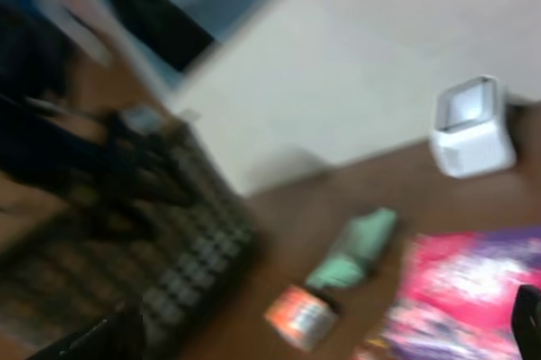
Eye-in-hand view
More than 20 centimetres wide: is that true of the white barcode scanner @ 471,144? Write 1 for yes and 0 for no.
0
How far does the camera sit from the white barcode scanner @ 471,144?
Looks like 45.9 centimetres.
